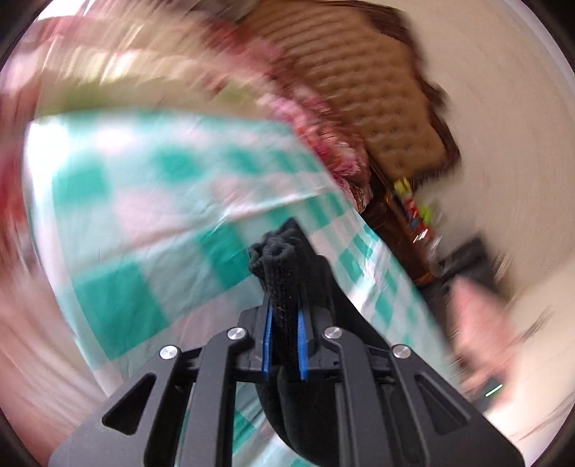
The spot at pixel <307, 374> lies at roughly 68 mm from the camera.
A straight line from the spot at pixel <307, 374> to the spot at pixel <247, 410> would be 140 mm long.
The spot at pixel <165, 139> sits 239 mm from the camera.
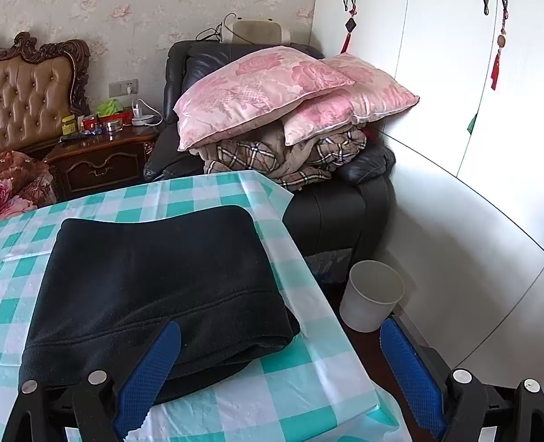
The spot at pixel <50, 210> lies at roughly 504 mm from the camera.
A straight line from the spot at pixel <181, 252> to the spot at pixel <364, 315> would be 804 mm long.
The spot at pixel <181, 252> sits 323 mm from the camera.
